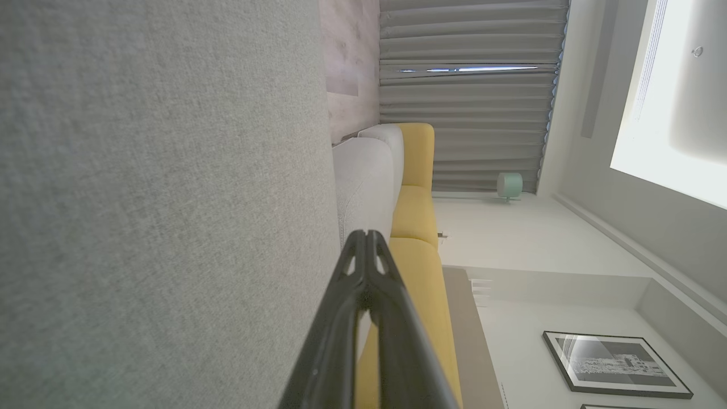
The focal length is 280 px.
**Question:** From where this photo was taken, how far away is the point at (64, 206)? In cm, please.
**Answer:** 8.7 centimetres

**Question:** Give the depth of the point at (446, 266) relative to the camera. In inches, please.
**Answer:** 79.6 inches

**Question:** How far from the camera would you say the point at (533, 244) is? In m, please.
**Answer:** 2.286 metres

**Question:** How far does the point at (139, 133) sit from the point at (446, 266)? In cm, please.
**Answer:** 207.1 centimetres

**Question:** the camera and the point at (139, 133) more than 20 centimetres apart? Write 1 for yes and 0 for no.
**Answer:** 0

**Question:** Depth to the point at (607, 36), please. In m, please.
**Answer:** 2.617 metres

